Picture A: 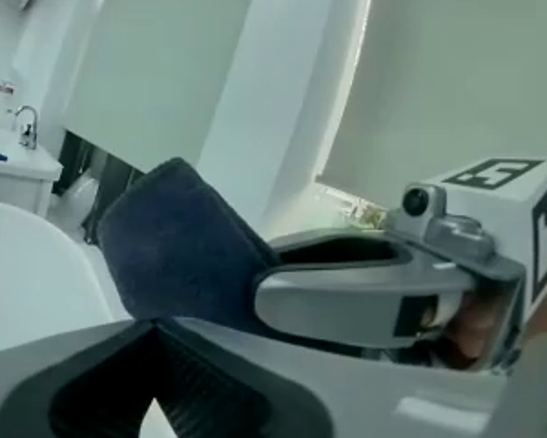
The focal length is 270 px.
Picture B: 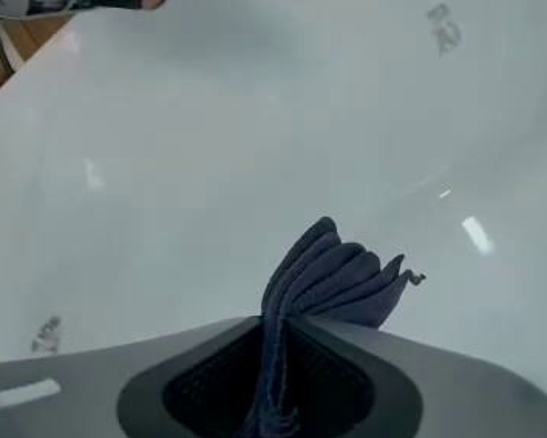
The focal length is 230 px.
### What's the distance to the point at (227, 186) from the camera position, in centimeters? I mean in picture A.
roughly 59.7cm

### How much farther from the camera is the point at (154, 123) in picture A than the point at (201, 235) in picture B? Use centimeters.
67.4cm

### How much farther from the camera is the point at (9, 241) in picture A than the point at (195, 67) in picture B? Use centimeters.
45.2cm

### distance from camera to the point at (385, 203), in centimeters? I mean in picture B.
roughly 29.4cm

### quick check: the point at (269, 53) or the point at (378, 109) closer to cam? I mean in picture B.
the point at (269, 53)

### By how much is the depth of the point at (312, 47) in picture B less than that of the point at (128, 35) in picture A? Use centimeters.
90.0cm

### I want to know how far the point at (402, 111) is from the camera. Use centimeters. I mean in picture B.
roughly 25.1cm

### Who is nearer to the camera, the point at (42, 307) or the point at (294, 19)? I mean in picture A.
the point at (294, 19)

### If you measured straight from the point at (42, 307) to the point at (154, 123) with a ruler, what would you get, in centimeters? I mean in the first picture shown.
roughly 81.2cm

